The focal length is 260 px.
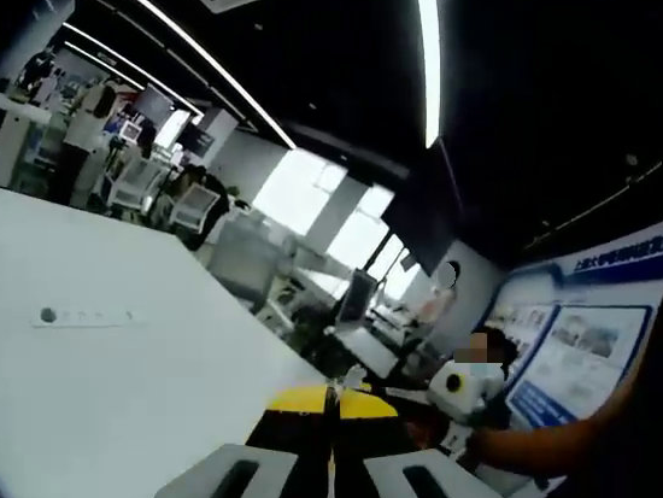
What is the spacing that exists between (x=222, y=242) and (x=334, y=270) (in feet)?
10.347

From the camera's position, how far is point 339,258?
4.733 metres

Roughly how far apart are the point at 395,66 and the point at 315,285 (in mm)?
2316

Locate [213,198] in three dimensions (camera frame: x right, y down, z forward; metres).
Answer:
(-1.323, -0.589, 2.636)

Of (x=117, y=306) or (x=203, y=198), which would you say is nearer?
(x=117, y=306)

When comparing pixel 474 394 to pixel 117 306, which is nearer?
pixel 474 394

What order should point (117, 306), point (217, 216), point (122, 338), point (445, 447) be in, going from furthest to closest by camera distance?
point (217, 216), point (117, 306), point (122, 338), point (445, 447)

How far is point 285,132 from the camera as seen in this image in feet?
15.660

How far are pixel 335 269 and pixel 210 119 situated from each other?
4478 mm

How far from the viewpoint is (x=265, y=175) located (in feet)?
17.800

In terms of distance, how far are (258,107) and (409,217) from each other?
4180mm

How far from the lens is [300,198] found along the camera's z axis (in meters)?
5.156

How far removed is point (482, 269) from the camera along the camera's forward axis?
151.57 inches

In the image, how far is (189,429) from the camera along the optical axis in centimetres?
28.6

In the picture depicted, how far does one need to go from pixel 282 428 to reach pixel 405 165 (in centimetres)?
415.3

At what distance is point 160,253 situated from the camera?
0.803 m

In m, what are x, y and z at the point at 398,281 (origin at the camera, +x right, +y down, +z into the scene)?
(1.127, 0.541, 4.180)

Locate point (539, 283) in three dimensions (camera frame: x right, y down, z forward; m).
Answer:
(2.490, 0.362, 2.287)

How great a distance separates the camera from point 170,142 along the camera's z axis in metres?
5.001

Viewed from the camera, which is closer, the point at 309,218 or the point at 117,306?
the point at 117,306

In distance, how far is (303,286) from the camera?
2318 millimetres

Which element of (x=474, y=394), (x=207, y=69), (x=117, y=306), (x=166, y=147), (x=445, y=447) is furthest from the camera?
(x=166, y=147)

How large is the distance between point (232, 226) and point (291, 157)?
443.7cm
